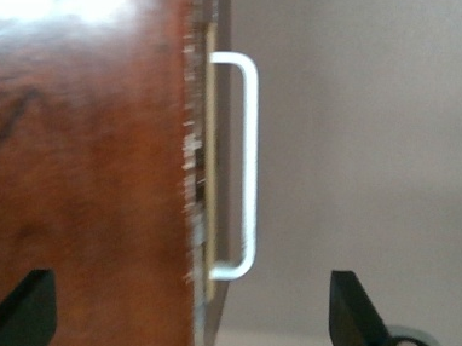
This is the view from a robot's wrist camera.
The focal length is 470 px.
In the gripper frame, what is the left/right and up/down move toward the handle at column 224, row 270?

Right by 1.2 cm / down by 6.9 cm.

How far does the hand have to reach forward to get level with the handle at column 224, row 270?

18.4 cm.

